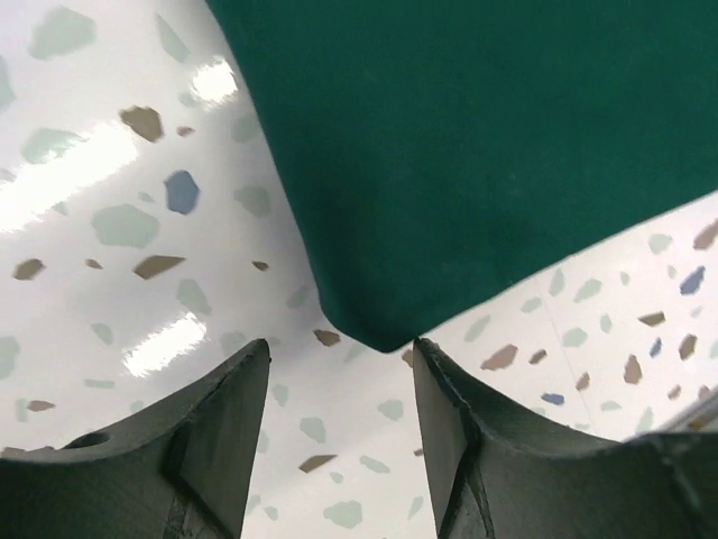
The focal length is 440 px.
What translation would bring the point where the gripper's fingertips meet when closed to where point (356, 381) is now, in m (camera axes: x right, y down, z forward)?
(0.003, 0.026, 0.055)

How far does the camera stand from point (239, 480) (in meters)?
0.111

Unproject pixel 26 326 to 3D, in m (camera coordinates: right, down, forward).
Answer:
(-0.125, 0.020, 0.159)

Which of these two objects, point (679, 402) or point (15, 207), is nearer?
point (15, 207)

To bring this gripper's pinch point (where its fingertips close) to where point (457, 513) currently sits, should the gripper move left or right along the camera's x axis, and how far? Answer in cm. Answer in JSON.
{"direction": "right", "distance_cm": 2.7}

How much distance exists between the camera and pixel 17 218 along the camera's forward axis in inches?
5.85

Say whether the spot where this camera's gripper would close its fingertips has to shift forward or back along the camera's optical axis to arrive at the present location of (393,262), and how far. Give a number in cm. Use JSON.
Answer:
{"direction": "forward", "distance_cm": 2.6}

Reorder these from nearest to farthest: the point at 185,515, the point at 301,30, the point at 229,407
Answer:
the point at 185,515
the point at 229,407
the point at 301,30

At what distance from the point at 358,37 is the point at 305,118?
3.2cm

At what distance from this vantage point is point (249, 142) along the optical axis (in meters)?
0.161

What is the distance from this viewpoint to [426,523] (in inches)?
9.56

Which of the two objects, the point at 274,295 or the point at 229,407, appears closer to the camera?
the point at 229,407

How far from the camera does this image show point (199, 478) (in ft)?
0.273

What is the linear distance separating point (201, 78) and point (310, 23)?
0.138ft

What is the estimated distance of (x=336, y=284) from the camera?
0.175 metres

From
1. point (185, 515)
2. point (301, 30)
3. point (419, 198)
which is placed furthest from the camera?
point (419, 198)

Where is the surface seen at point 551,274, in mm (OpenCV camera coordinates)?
(91, 1, 215)

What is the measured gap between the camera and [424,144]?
165 millimetres

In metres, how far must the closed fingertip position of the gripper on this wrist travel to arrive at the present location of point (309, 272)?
0.044

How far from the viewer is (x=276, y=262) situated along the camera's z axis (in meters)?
0.177

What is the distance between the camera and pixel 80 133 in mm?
146

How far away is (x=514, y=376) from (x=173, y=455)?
0.193 meters

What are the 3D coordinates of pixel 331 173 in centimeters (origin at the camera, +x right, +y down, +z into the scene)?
(-1.3, -3.7, 16.0)

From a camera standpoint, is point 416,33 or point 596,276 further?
point 596,276

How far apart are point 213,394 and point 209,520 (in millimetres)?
25

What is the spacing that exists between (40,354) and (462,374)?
0.515 feet

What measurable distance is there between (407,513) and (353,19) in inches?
9.30
